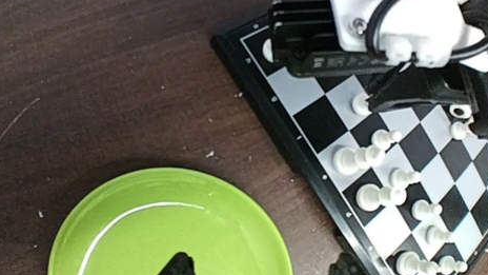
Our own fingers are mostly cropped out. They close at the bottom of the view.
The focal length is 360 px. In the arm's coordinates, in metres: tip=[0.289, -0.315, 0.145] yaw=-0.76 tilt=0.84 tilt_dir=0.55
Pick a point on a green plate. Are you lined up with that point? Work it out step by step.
Green plate: at (148, 215)
Spot straight below the gripper: (206, 242)
Gap right in the image ≈ -0.037 m
Gap up in the image ≈ 0.016 m
Image right, in the arm's axes = (cos(yaw), sin(yaw)) = (cos(-0.76), sin(-0.76)) = (0.725, -0.689)
Image up, in the arm's axes = (-sin(yaw), cos(yaw)) = (0.689, 0.725)
Move = gap right · image right + gap up · image up = -0.037 · (0.725, -0.689) + 0.016 · (0.689, 0.725) = (-0.016, 0.037) m
New position = tip + move = (0.289, -0.315) + (-0.016, 0.037) = (0.273, -0.278) m
Length of the move = √((-0.016)² + 0.037²) = 0.040 m
Lined up (within 0.02 m)? 0.040 ≥ 0.02, so no
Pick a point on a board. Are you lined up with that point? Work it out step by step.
Board: at (475, 176)
Spot straight below the gripper: (206, 242)
Gap right in the image ≈ 0.232 m
Gap up in the image ≈ 0.041 m
Image right, in the arm's axes = (cos(yaw), sin(yaw)) = (cos(-0.76), sin(-0.76)) = (0.725, -0.689)
Image up, in the arm's axes = (-sin(yaw), cos(yaw)) = (0.689, 0.725)
Move = gap right · image right + gap up · image up = 0.232 · (0.725, -0.689) + 0.041 · (0.689, 0.725) = (0.196, -0.130) m
New position = tip + move = (0.289, -0.315) + (0.196, -0.130) = (0.485, -0.445) m
Length of the move = √(0.196² + (-0.130)²) = 0.235 m
Lined up (within 0.02 m)? 0.235 ≥ 0.02, so no
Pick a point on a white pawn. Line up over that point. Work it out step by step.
White pawn: at (370, 197)
Spot straight below the gripper: (206, 242)
Gap right in the image ≈ 0.109 m
Gap up in the image ≈ 0.029 m
Image right, in the arm's axes = (cos(yaw), sin(yaw)) = (cos(-0.76), sin(-0.76)) = (0.725, -0.689)
Image up, in the arm's axes = (-sin(yaw), cos(yaw)) = (0.689, 0.725)
Move = gap right · image right + gap up · image up = 0.109 · (0.725, -0.689) + 0.029 · (0.689, 0.725) = (0.099, -0.054) m
New position = tip + move = (0.289, -0.315) + (0.099, -0.054) = (0.388, -0.369) m
Length of the move = √(0.099² + (-0.054)²) = 0.113 m
Lined up before moving (within 0.02 m)? 0.113 ≥ 0.02, so no
